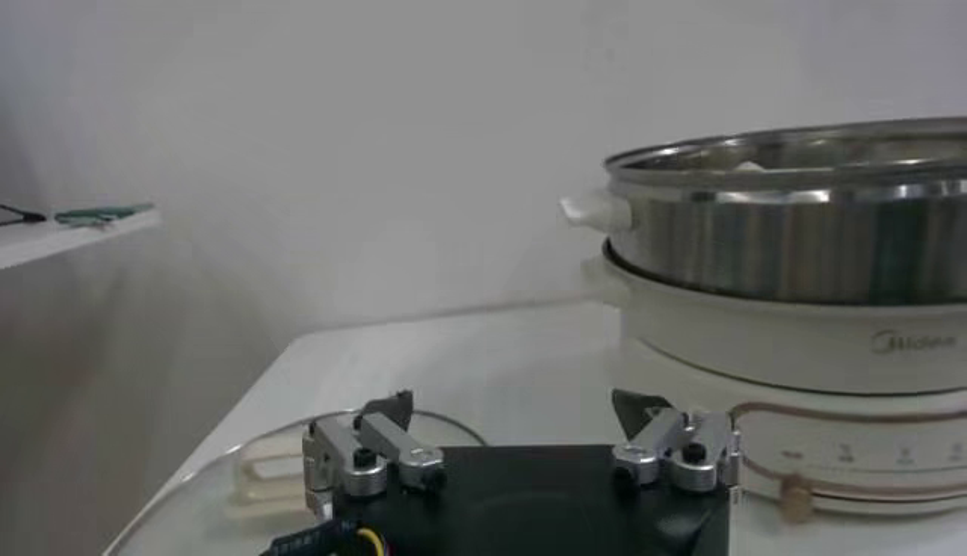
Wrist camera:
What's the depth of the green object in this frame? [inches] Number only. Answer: 19.7
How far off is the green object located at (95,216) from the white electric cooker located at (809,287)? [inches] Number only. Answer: 24.6
